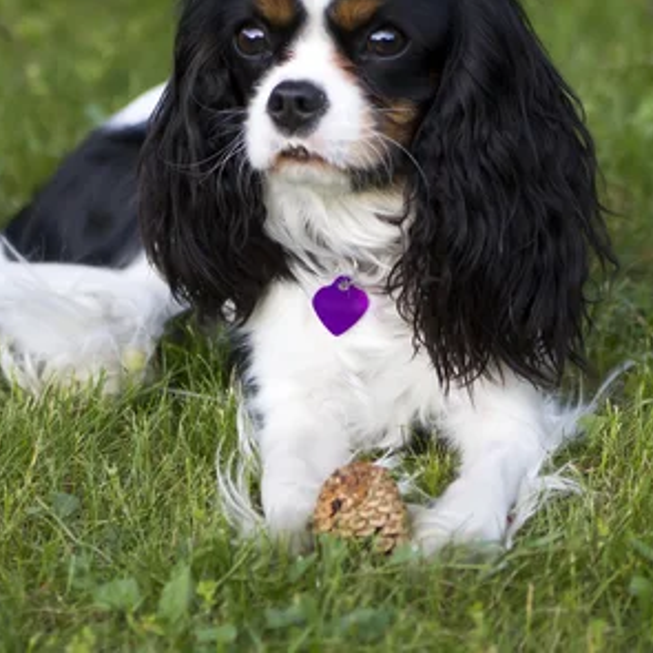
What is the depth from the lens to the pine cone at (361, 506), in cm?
248.8
